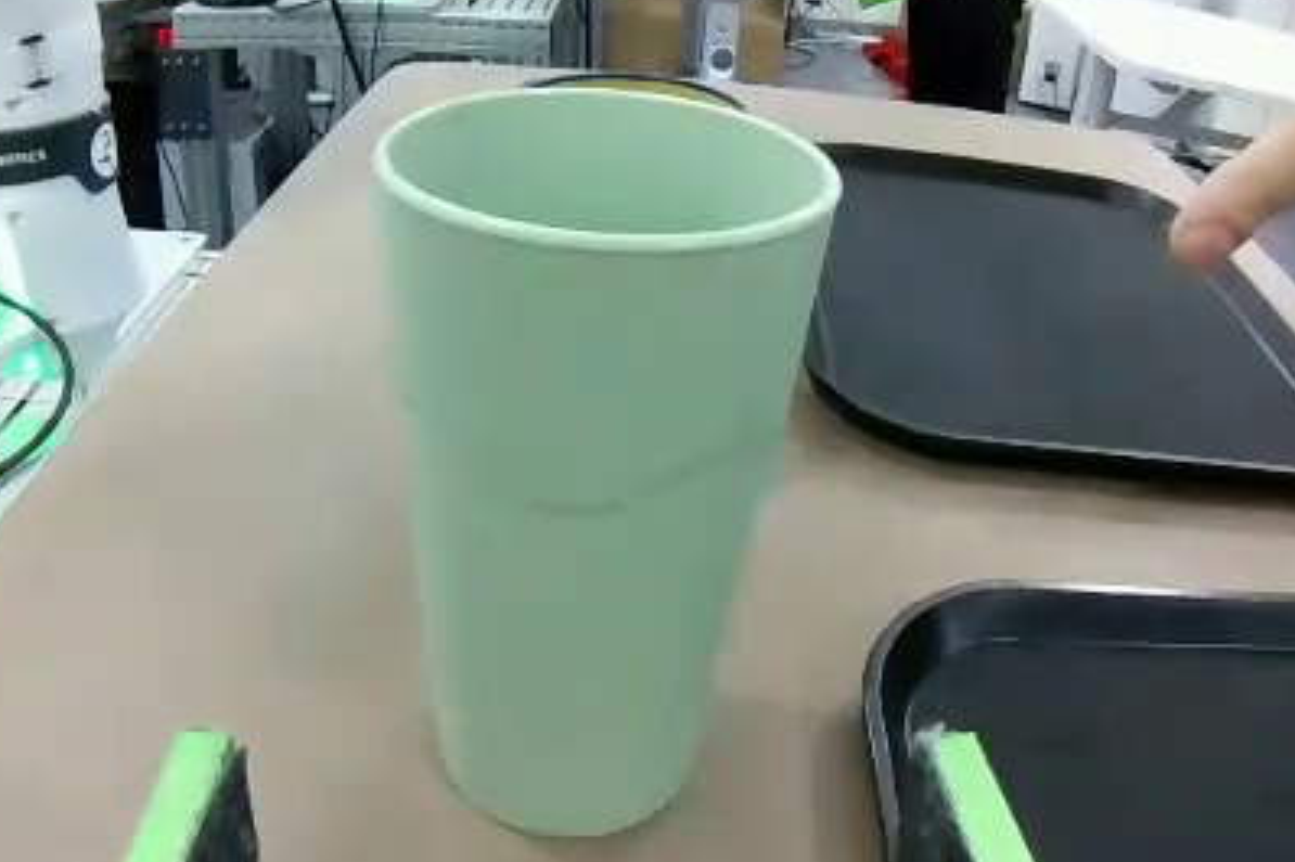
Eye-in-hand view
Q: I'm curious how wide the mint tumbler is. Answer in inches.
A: 2.8 inches.
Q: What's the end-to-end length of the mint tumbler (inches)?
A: 6.5 inches.
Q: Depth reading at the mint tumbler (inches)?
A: 7.1 inches.
